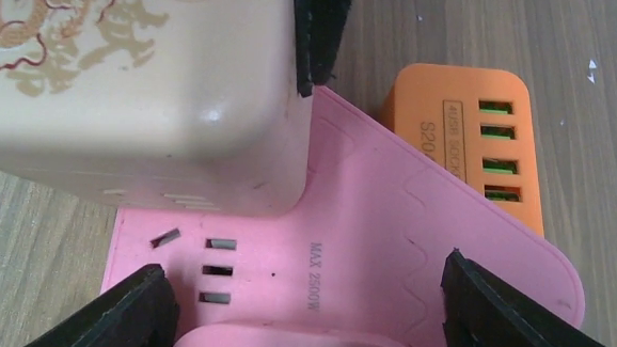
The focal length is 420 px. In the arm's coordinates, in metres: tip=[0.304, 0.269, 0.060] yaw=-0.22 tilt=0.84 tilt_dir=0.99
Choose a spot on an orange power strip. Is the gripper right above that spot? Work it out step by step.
Orange power strip: at (468, 116)
Where the gripper would land: (309, 286)
Offset right in the image ~ 0.063 m
Offset up in the image ~ 0.054 m
Image right, in the arm's axes = (cos(yaw), sin(yaw)) = (cos(-0.22), sin(-0.22)) = (0.976, -0.218)
Image up, in the arm's axes = (-sin(yaw), cos(yaw)) = (0.218, 0.976)
Move = offset right * image right + offset up * image up = 0.063 * (0.976, -0.218) + 0.054 * (0.218, 0.976) = (0.073, 0.039) m
Goal = tip + move = (0.304, 0.269) + (0.073, 0.039) = (0.377, 0.308) m
Distance to move = sqrt(0.073**2 + 0.039**2) = 0.083 m
Lined up (within 0.02 m)? 0.083 >= 0.02, so no
